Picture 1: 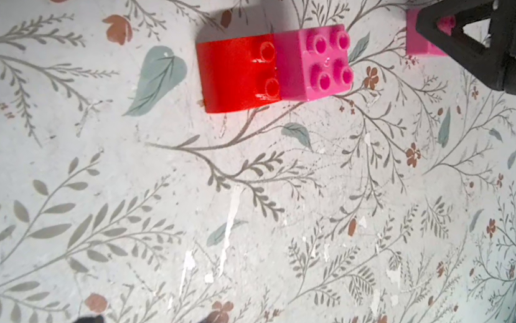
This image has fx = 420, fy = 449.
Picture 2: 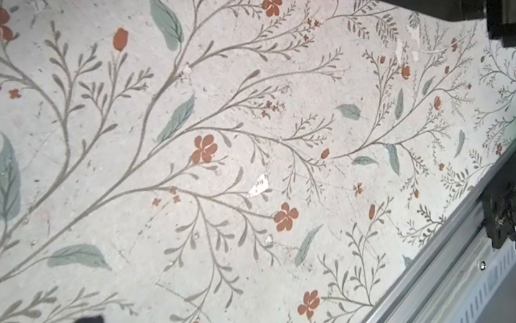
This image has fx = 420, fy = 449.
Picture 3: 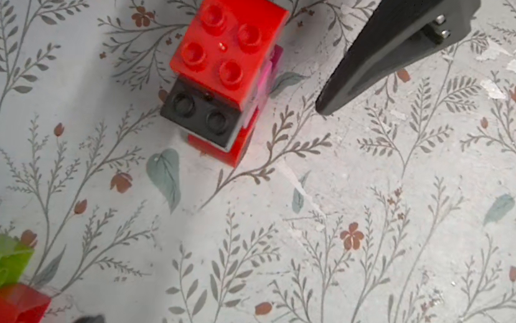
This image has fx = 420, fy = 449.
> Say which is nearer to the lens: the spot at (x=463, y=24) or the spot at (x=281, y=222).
The spot at (x=463, y=24).
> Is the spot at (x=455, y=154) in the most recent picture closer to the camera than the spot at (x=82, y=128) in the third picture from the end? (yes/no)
No.
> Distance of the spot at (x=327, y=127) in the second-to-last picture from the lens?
28.2 cm.
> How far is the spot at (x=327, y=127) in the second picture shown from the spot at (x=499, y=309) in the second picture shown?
37.4 cm.
